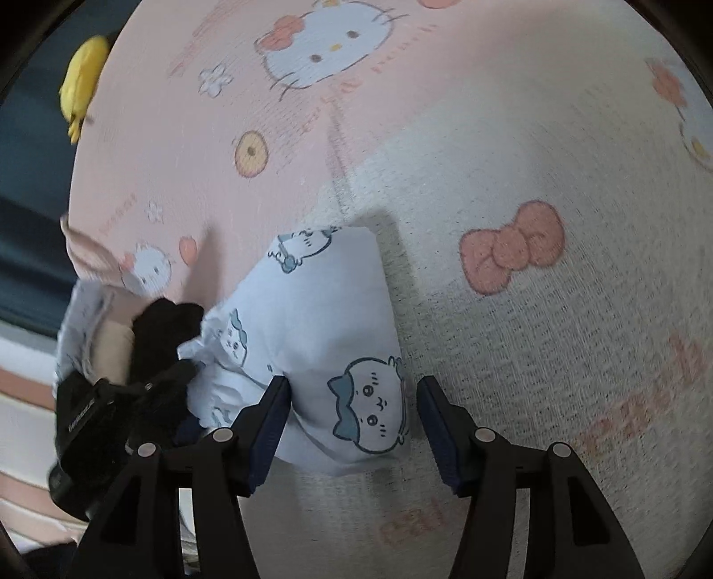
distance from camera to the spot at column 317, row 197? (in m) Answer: 0.215
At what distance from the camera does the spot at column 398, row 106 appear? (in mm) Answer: 171
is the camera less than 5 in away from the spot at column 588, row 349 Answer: Yes
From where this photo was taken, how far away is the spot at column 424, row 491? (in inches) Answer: 3.9
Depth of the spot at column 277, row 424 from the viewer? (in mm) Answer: 100
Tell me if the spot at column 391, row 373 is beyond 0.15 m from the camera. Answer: No
